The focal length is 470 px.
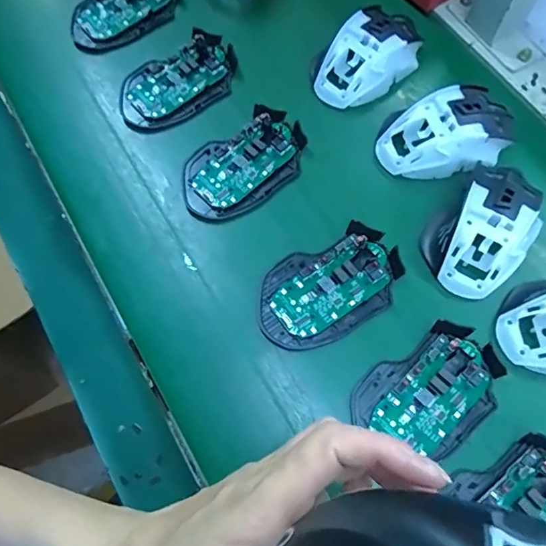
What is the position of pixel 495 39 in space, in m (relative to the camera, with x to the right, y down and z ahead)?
(0.204, -0.213, 0.452)

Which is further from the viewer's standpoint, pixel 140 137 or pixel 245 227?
pixel 140 137

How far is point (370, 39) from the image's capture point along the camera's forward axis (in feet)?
1.382

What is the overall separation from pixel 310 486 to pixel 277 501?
0.013 m

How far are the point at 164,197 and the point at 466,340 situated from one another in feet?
0.862

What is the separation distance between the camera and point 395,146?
1.335 feet

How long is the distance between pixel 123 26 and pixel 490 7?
33.6cm

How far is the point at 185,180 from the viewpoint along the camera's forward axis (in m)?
0.393

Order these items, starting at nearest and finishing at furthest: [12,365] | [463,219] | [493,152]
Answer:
[463,219]
[493,152]
[12,365]

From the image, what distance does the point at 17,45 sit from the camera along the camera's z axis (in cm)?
46.0

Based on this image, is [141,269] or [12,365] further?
[12,365]

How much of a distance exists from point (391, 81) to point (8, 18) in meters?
0.386

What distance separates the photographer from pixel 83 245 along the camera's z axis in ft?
1.229

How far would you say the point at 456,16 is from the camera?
19.02 inches

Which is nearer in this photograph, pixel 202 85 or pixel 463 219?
pixel 463 219

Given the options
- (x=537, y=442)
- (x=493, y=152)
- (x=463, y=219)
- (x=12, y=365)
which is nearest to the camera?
(x=537, y=442)

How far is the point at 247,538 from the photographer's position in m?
0.160

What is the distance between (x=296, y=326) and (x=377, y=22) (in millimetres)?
282

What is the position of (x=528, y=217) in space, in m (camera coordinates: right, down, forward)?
(0.187, -0.040, 0.353)

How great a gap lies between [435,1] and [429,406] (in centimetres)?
38.4

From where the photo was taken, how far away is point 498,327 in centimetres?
34.5

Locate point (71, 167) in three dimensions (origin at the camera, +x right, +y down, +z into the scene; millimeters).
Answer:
(-178, -92, 412)

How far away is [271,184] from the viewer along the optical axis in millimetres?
394
